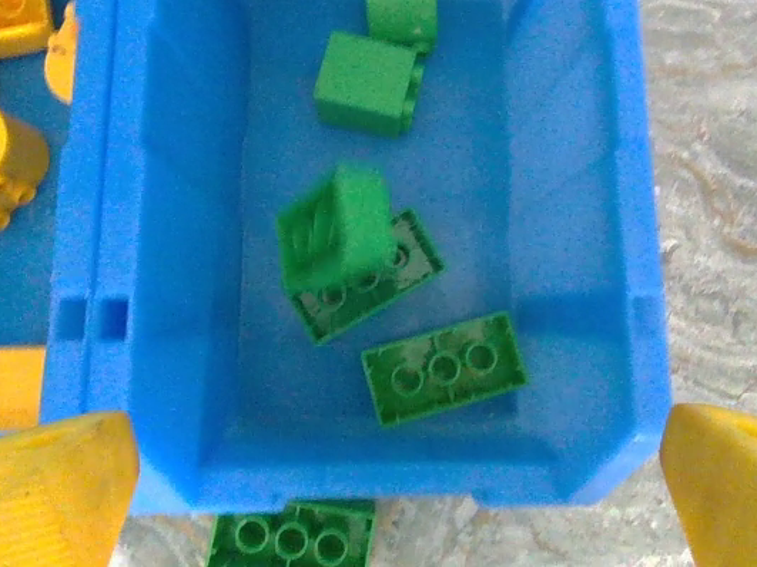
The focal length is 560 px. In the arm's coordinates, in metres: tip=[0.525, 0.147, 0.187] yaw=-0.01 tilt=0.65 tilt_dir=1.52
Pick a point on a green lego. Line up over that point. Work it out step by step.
Green lego: pixel (422, 375)
Going straight down, the gripper lands at: (387, 381)
Error right in the image ≈ 0.014 m
Error up in the image ≈ 0.002 m
Image right, in the arm's axes = (cos(yaw), sin(yaw)) = (cos(-0.01), sin(-0.01)) = (1.000, -0.010)
Image up, in the arm's axes = (-sin(yaw), cos(yaw)) = (0.010, 1.000)
Move = error right × image right + error up × image up = 0.014 × (1.000, -0.010) + 0.002 × (0.010, 1.000) = (0.014, 0.002) m
Target = tip + move = (0.525, 0.147) + (0.014, 0.002) = (0.539, 0.149) m
Distance to move = √(0.014² + 0.002²) = 0.014 m
Lined up already (within 0.02 m)? 0.014 < 0.02, so yes
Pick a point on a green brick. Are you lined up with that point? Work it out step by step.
Green brick: pixel (330, 311)
Going straight down, the gripper lands at: (387, 381)
Error right in the image ≈ -0.024 m
Error up in the image ≈ 0.029 m
Image right, in the arm's axes = (cos(yaw), sin(yaw)) = (cos(-0.01), sin(-0.01)) = (1.000, -0.010)
Image up, in the arm's axes = (-sin(yaw), cos(yaw)) = (0.010, 1.000)
Move = error right × image right + error up × image up = -0.024 × (1.000, -0.010) + 0.029 × (0.010, 1.000) = (-0.024, 0.029) m
Target = tip + move = (0.525, 0.147) + (-0.024, 0.029) = (0.501, 0.176) m
Distance to move = √((-0.024)² + 0.029²) = 0.038 m
Lined up (within 0.02 m)? 0.038 ≥ 0.02, so no
